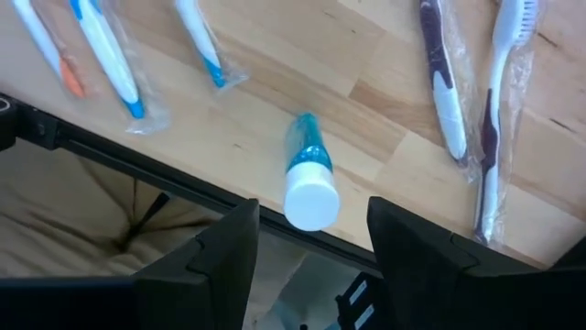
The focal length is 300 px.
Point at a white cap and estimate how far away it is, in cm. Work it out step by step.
Pixel: (312, 198)
Edge pixels: (311, 161), (311, 230)
Size in the image = 230 − 161 = 69 px
True size ≈ 2.7 cm
Distance from the camera = focal length × true size / size in the image = 300 × 2.7 / 69 = 11.7 cm
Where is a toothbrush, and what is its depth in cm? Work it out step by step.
Pixel: (96, 28)
Edge pixels: (100, 62), (122, 51)
Size in the image = √((122 − 100)² + (62 − 51)²) = 25 px
True size ≈ 1.4 cm
Distance from the camera = focal length × true size / size in the image = 300 × 1.4 / 25 = 16.8 cm
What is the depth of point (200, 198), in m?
0.22
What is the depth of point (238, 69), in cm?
18.3
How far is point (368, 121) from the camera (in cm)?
20.0
